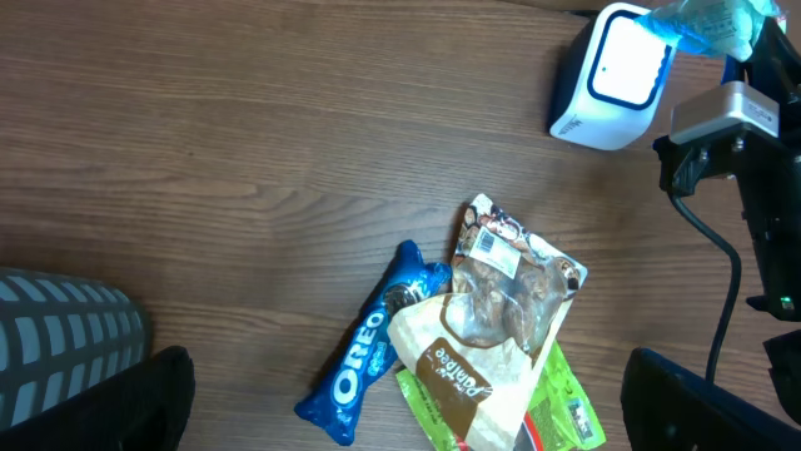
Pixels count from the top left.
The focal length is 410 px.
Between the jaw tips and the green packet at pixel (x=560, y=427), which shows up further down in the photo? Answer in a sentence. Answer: The green packet at pixel (x=560, y=427) is further down in the photo.
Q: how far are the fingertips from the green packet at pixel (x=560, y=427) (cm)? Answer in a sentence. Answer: The distance from the fingertips to the green packet at pixel (x=560, y=427) is 38.1 cm.
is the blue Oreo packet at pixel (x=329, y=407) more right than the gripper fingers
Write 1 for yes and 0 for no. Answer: 0
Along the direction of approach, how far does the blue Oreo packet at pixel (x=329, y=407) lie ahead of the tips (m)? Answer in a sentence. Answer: In the pointing direction, the distance still to close between the jaws and the blue Oreo packet at pixel (x=329, y=407) is 0.181 m.
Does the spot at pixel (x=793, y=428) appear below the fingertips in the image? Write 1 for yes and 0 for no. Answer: 1.
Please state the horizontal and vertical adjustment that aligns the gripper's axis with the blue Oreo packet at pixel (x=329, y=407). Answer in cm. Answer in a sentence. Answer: The sideways and vertical offset from the gripper's axis to the blue Oreo packet at pixel (x=329, y=407) is 6.4 cm left and 23.0 cm down.
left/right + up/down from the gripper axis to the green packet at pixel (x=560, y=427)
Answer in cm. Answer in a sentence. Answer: To line the gripper up with the green packet at pixel (x=560, y=427) in its own frame, it should move 15.7 cm right and 28.3 cm down.
